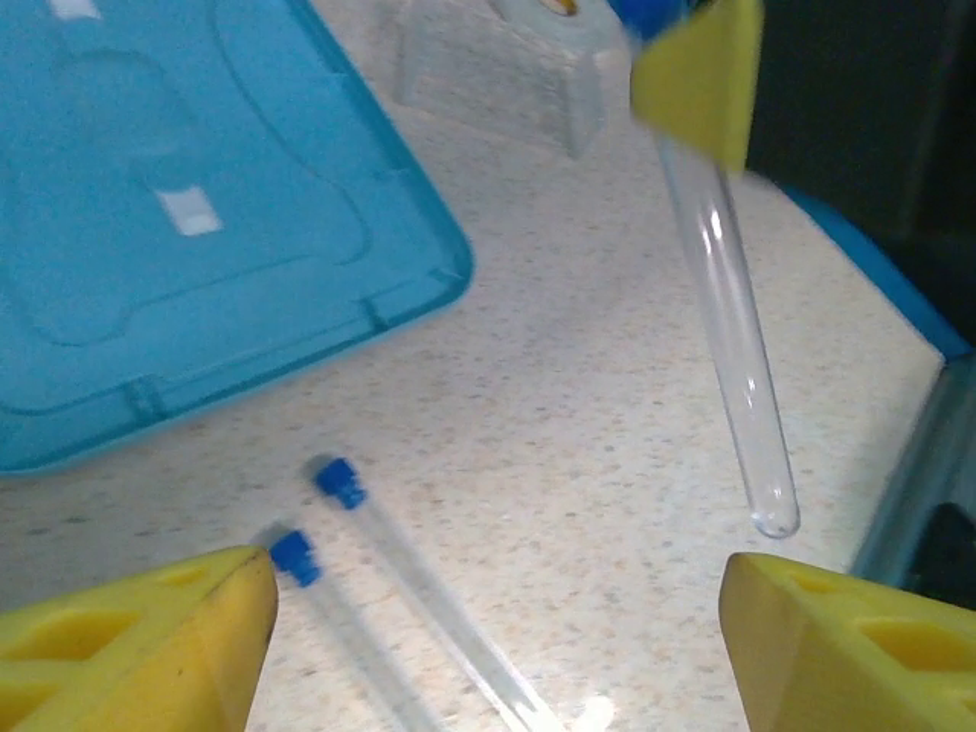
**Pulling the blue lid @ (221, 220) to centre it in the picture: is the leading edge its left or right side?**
right

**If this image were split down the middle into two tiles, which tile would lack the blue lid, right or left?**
right

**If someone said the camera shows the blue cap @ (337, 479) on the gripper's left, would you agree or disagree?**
agree

